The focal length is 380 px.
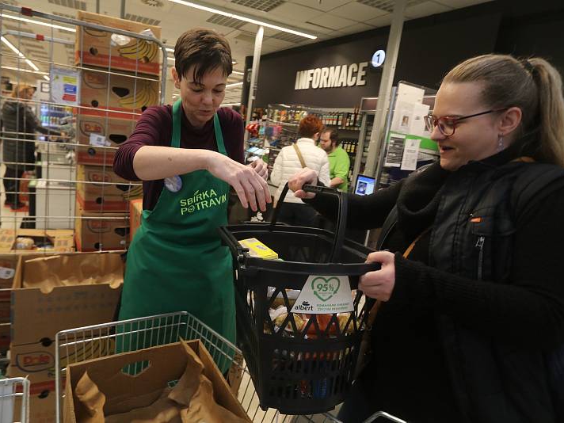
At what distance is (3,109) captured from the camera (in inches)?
204

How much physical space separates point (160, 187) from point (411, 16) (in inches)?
278

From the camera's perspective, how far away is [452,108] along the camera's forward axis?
1.02 meters

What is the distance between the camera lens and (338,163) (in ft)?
19.3

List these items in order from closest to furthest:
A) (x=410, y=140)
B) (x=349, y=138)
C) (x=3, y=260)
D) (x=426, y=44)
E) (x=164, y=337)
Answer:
(x=164, y=337) < (x=3, y=260) < (x=410, y=140) < (x=426, y=44) < (x=349, y=138)

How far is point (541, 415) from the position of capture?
33.5 inches

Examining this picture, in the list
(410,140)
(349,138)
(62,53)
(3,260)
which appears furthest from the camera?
(62,53)

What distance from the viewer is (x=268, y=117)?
6.96 metres

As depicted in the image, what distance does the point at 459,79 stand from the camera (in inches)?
40.2

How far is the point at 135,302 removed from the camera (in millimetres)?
1423

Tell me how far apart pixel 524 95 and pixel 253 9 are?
25.3 ft

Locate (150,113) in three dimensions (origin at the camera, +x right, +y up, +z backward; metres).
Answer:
(-0.49, 0.36, -1.40)

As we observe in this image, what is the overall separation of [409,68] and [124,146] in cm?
695

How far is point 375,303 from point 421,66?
6794 millimetres

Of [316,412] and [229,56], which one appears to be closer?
[316,412]

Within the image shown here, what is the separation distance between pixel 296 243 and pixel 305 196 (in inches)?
8.5

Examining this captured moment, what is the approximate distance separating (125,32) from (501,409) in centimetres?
246

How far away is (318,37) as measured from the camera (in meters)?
9.13

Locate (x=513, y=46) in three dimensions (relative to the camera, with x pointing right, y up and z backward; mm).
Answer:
(3333, 2376, -5538)

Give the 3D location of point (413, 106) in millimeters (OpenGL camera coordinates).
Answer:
(1479, 1177, -4299)

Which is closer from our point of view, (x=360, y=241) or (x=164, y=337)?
(x=164, y=337)

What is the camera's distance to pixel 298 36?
9.29m
